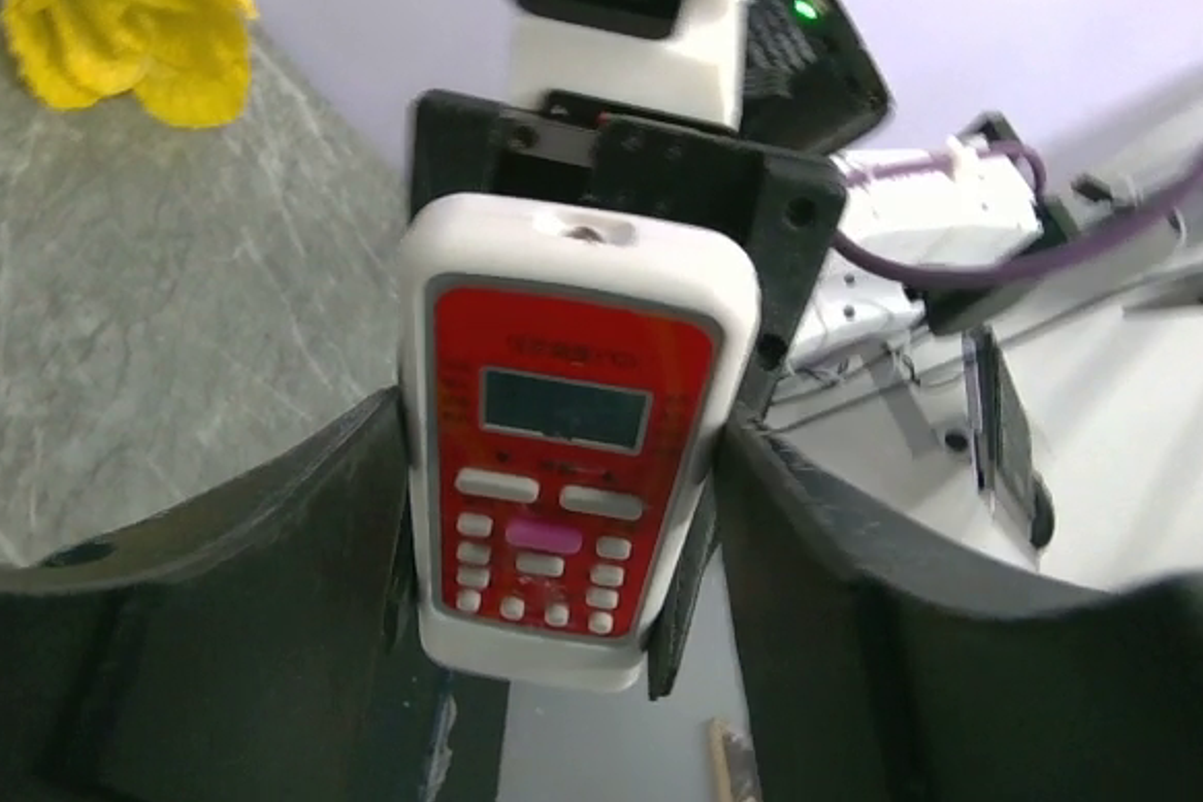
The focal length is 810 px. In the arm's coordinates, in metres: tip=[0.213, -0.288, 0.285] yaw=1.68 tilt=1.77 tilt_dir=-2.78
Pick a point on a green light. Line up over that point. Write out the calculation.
Green light: pixel (799, 9)
Where the gripper would land: below the picture
Offset right in the picture: about 0.007 m
Offset up in the picture: about 0.146 m
Picture right, in the arm's axes = (cos(yaw), sin(yaw)) = (cos(1.68), sin(1.68)) = (-0.109, 0.994)
Picture up, in the arm's axes = (-sin(yaw), cos(yaw)) = (-0.994, -0.109)
Move = offset right * picture right + offset up * picture up = 0.007 * (-0.109, 0.994) + 0.146 * (-0.994, -0.109) = (-0.146, -0.009) m
Target = tip + move = (0.213, -0.288) + (-0.146, -0.009) = (0.067, -0.297) m
Length of the move = sqrt((-0.146)^2 + (-0.009)^2) = 0.146 m
Lined up to begin with (within 0.02 m)? 0.146 >= 0.02, so no
